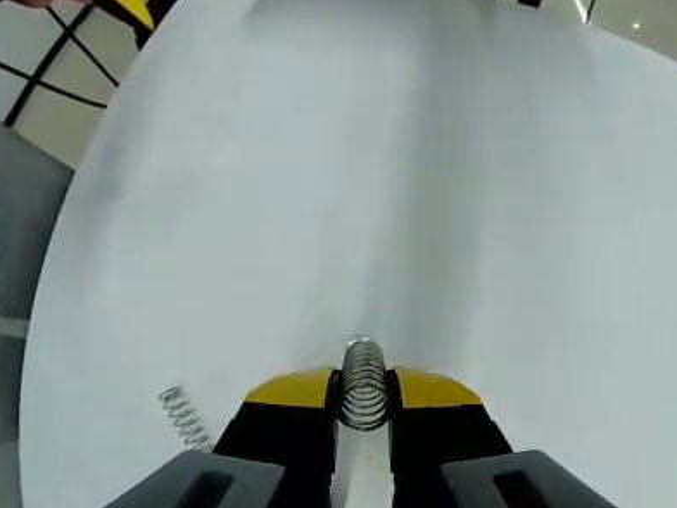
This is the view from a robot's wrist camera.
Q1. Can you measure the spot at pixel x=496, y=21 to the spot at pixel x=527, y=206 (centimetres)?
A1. 19.9 cm

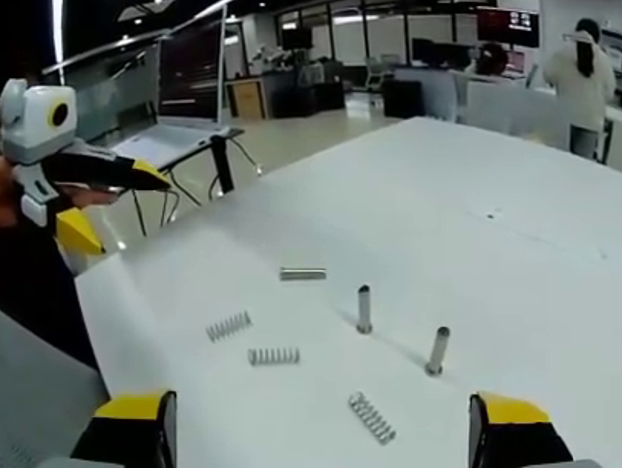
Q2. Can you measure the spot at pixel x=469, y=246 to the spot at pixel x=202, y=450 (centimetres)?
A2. 41.5 cm

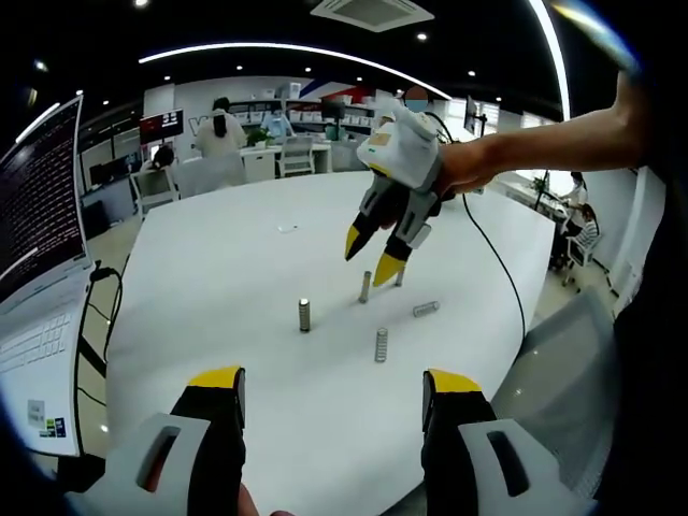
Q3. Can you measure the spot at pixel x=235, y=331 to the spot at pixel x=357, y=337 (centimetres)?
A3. 17.9 cm

